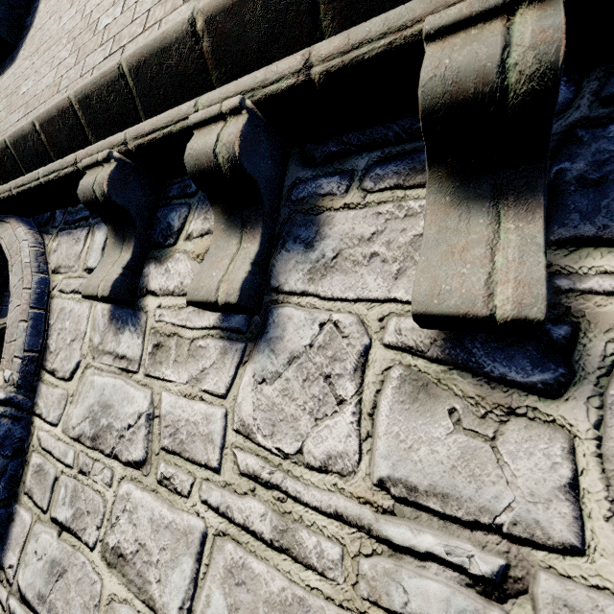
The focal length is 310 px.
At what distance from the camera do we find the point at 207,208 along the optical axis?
5.69 ft

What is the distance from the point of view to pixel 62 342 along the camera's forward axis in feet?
7.34

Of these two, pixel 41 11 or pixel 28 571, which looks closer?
pixel 28 571

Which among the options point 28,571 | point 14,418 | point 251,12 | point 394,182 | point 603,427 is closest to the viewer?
point 603,427

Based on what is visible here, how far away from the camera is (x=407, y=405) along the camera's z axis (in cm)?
99

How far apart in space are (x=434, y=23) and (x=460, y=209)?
50cm

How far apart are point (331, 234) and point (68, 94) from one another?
7.00ft

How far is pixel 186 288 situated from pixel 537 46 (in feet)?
5.29

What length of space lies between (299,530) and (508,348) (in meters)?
0.92

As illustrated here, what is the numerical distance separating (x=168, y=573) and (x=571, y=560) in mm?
1464

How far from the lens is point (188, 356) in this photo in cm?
155

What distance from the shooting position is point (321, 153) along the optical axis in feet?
4.60

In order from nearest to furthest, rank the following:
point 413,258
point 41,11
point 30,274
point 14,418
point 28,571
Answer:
point 413,258 → point 28,571 → point 14,418 → point 30,274 → point 41,11

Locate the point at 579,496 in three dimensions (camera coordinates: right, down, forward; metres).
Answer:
(0.67, 0.47, 0.75)

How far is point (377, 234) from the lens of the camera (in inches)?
46.3

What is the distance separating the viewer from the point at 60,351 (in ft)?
7.30

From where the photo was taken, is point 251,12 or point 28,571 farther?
point 28,571

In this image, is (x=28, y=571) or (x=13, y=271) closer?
(x=28, y=571)

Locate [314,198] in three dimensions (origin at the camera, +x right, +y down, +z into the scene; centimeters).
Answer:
(3, -49, 137)

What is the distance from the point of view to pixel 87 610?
1515 millimetres

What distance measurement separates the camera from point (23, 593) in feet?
5.94

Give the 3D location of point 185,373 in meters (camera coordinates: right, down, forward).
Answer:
(-0.61, 0.33, 1.53)

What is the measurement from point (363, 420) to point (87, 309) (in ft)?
6.88
